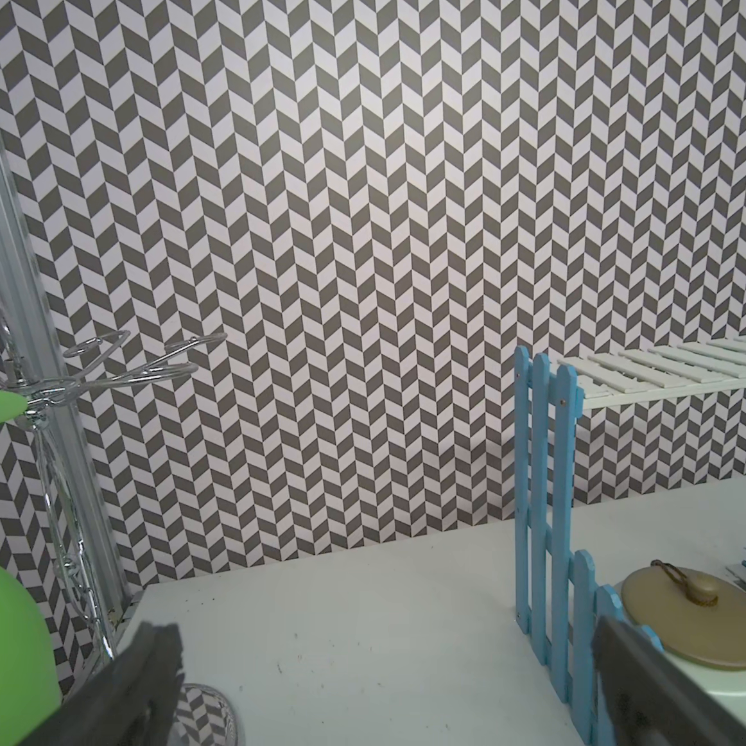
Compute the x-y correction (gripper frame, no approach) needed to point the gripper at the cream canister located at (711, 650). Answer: Right by 0.243 meters and down by 0.199 meters
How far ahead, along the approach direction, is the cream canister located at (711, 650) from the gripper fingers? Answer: Roughly 0.126 meters
